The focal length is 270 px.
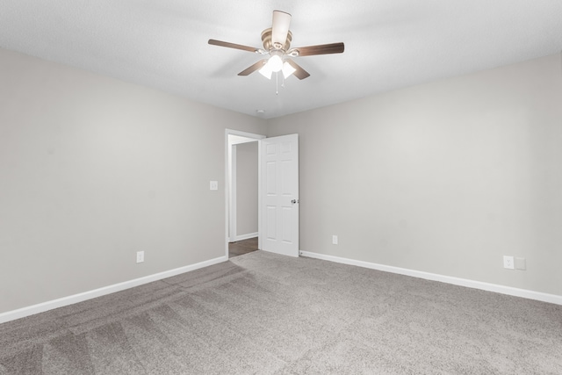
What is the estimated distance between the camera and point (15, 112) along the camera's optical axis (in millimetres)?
2432

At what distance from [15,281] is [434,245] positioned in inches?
172

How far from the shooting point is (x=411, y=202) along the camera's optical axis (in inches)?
136

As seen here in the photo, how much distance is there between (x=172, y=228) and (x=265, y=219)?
1753mm

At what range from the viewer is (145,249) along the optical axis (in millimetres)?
3320

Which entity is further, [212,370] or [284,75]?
[284,75]

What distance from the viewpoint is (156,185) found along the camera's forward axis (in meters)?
3.45

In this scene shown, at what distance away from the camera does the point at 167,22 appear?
2.05 m

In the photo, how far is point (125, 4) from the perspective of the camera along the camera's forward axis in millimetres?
1859

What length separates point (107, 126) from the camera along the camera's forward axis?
301 centimetres

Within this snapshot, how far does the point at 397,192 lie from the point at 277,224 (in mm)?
2047

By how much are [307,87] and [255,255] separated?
9.22ft

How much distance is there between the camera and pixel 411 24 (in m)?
2.10

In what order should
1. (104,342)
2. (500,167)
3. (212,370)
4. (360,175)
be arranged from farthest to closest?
(360,175) → (500,167) → (104,342) → (212,370)

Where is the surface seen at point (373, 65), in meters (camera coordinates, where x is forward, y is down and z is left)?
(2.80, -1.28, -0.97)

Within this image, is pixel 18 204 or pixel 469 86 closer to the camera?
pixel 18 204

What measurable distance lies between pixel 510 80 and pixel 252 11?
2.78 metres

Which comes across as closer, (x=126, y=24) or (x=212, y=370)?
(x=212, y=370)

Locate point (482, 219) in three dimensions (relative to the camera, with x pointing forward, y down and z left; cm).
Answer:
(298, 35, -224)

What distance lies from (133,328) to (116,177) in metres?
1.69

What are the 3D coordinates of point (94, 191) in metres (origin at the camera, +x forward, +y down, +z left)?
(2.91, 0.04, 2.02)

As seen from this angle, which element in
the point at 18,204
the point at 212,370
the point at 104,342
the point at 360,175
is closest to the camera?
the point at 212,370

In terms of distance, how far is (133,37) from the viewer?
2.25m
